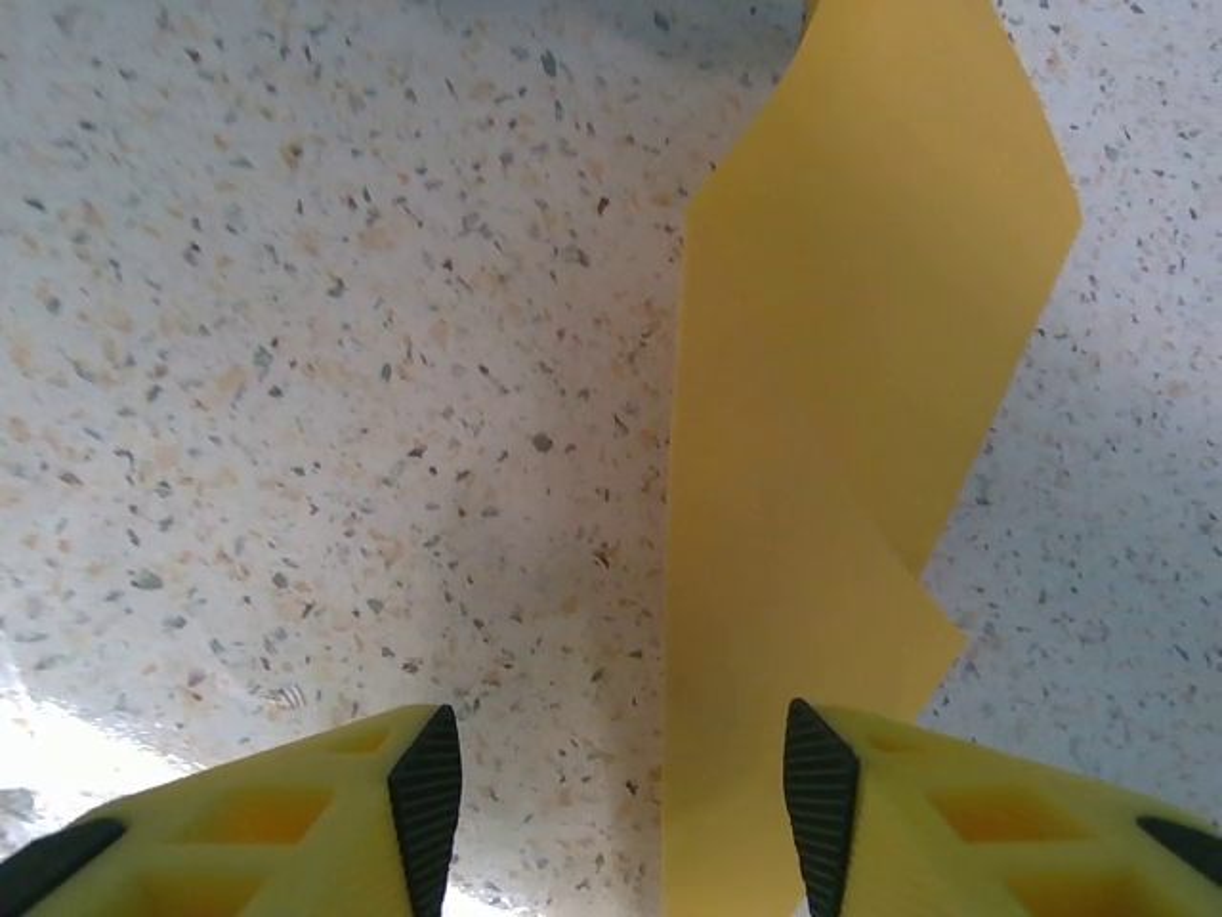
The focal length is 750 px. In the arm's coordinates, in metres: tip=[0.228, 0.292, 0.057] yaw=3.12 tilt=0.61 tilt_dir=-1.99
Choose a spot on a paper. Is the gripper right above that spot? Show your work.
Paper: pixel (881, 237)
Going straight down, the gripper lands at: (555, 677)
Error right in the picture ≈ 0.070 m
Error up in the picture ≈ 0.089 m
Picture right, in the arm's axes = (cos(yaw), sin(yaw)) = (cos(3.12), sin(3.12)) = (-1.000, 0.022)
Picture up, in the arm's axes = (-sin(yaw), cos(yaw)) = (-0.022, -1.000)
Move = error right * picture right + error up * picture up = 0.070 * (-1.000, 0.022) + 0.089 * (-0.022, -1.000) = (-0.072, -0.087) m
New position = tip + move = (0.228, 0.292) + (-0.072, -0.087) = (0.156, 0.205) m
Length of the move = sqrt((-0.072)^2 + (-0.087)^2) = 0.113 m
Lined up (within 0.02 m)? 0.113 >= 0.02, so no
